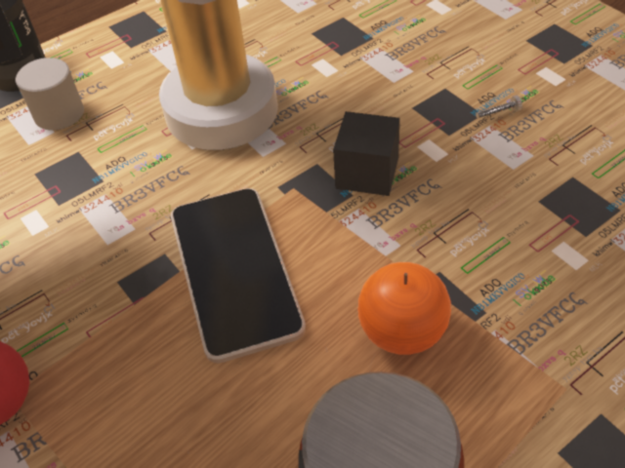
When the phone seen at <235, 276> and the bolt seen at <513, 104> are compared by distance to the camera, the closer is the phone.
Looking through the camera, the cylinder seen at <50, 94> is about 67.2 centimetres away.
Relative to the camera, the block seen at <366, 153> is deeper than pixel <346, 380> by 22.7 centimetres.
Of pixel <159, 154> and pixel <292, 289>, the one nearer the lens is pixel <292, 289>.
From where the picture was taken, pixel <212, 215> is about 61.2 centimetres away.
